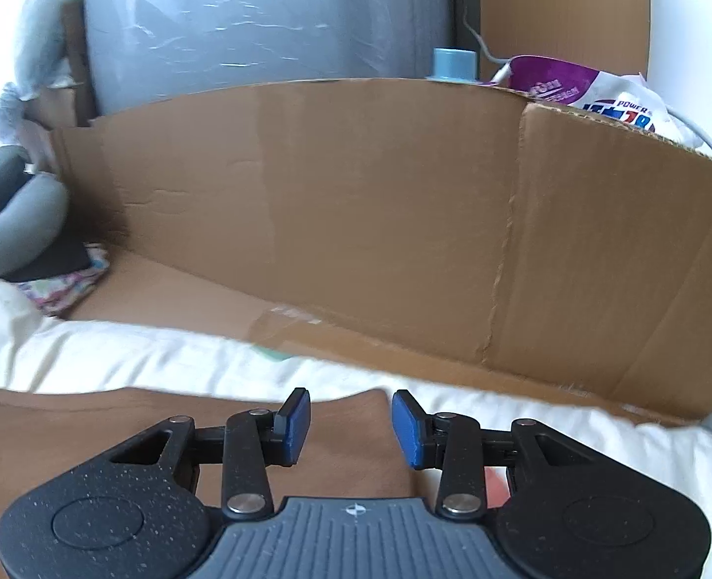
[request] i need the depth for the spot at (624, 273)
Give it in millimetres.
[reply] roughly 180 mm
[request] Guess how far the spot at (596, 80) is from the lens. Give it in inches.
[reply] roughly 7.5 in
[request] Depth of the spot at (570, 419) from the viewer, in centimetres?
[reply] roughly 22.4 cm
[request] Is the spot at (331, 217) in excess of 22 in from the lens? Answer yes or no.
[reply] no
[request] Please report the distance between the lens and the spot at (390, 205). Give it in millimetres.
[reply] roughly 262 mm
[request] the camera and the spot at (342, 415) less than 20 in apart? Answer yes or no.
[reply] yes
